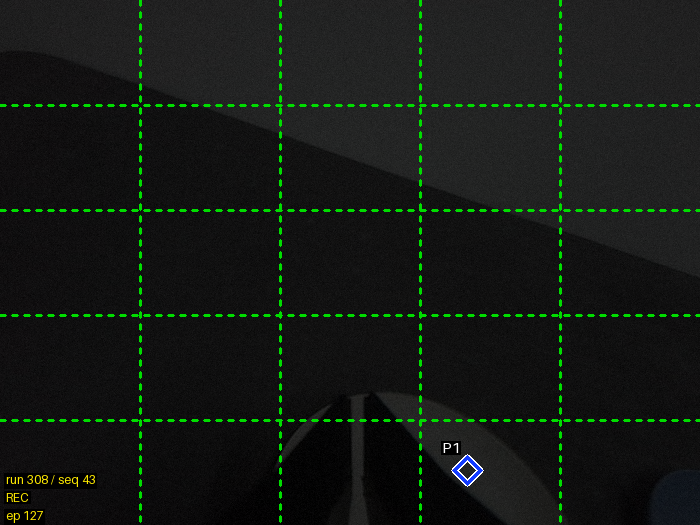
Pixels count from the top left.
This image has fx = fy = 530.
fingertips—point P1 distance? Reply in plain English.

Roughly 0.283 meters.

